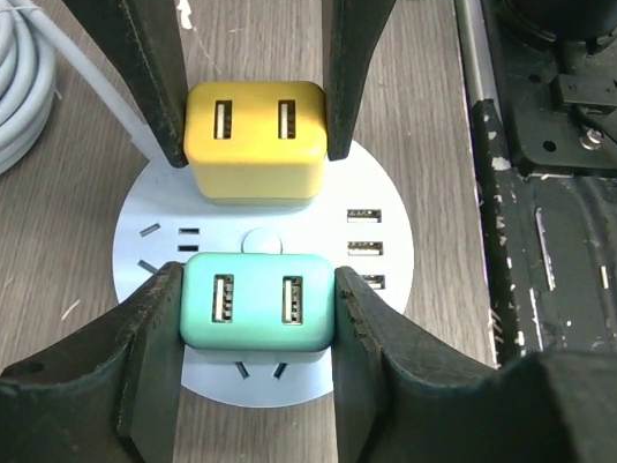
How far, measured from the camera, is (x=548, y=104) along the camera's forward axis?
0.836ft

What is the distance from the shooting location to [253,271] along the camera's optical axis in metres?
0.130

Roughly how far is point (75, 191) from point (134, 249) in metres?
0.063

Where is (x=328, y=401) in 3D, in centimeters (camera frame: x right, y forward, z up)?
(0.7, 19.7, -6.6)

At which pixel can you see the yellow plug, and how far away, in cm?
(255, 143), 13.5 cm

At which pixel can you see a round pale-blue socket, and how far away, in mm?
[148, 231], 178 mm

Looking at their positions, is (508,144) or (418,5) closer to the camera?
(508,144)

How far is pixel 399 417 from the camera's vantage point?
6.8 centimetres

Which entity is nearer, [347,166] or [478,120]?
[347,166]

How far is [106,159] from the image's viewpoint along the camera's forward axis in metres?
0.223

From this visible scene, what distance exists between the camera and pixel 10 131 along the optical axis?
19.3 centimetres

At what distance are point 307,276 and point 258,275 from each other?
0.013 meters

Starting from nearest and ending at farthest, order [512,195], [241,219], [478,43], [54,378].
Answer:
[54,378]
[241,219]
[512,195]
[478,43]

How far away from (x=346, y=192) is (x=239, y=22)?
0.436 ft

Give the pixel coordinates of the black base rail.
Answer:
[581,226]

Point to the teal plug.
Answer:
(258, 301)

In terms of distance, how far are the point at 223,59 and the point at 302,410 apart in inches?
6.84

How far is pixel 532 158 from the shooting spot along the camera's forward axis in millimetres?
241

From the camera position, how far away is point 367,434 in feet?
0.285

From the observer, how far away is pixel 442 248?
0.228m

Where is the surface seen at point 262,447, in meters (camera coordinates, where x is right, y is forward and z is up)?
(-0.018, 0.188, -0.081)
